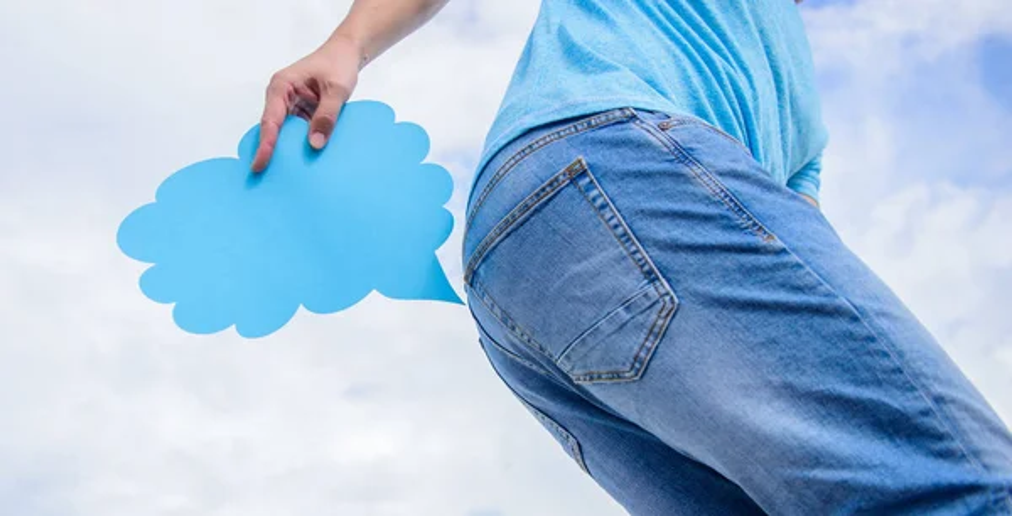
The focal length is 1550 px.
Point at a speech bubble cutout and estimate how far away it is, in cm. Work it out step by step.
Position in the image: (296, 226)
Edges: (130, 257), (451, 189)
Span in pixels = sqrt((451 - 130)^2 + (257 - 189)^2) = 328 px
True span: about 31.1 cm
Distance from the camera = focal length * true span / span in pixels = 1550 * 31.1 / 328 = 147.0 cm
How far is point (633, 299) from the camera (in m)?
1.09
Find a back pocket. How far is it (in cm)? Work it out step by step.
Position in the image: (574, 280)
Edges: (516, 206), (643, 371)
Span in pixels = sqrt((643 - 516)^2 + (371 - 206)^2) = 208 px
True span: about 15.0 cm
Distance from the camera = focal length * true span / span in pixels = 1550 * 15.0 / 208 = 111.8 cm
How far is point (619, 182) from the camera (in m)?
1.11
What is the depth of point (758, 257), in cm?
107.6
